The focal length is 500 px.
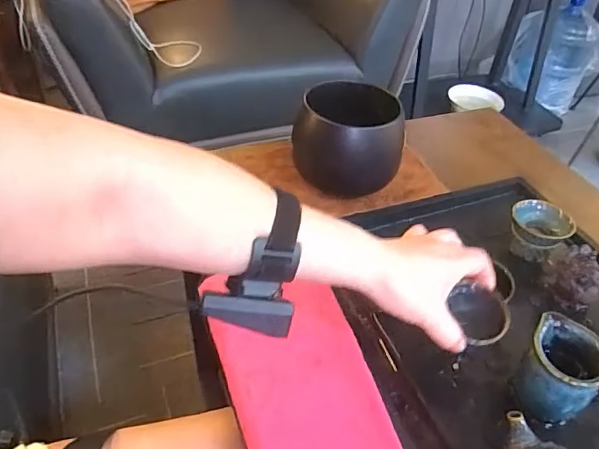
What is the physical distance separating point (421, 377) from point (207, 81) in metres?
1.008

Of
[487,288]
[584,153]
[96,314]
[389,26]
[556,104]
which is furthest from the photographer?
[556,104]

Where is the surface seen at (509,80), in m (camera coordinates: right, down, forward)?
(0.877, -0.603, 2.014)

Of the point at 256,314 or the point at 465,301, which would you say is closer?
the point at 256,314

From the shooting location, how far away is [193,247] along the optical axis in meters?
0.328

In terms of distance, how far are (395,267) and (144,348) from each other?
0.837 metres

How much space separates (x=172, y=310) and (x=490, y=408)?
0.813 m

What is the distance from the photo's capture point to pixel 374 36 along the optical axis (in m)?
1.505

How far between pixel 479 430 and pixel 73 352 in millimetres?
859

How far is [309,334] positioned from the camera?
1.641 ft

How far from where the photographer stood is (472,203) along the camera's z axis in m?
0.692

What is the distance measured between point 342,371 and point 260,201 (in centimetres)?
20.8

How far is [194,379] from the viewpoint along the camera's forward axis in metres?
1.035

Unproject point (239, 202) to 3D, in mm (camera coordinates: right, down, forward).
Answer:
(-40, -14, 337)

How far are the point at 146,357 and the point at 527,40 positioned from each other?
1.821 meters

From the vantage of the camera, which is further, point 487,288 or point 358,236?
point 487,288

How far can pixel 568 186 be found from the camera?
0.725 m

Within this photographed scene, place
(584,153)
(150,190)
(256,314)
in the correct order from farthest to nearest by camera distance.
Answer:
1. (584,153)
2. (256,314)
3. (150,190)

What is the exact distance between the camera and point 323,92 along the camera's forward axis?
64.8 centimetres

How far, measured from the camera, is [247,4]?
5.241 ft

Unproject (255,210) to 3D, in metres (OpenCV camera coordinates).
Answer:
(-0.030, -0.010, 0.344)

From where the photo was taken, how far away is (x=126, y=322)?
1132 millimetres
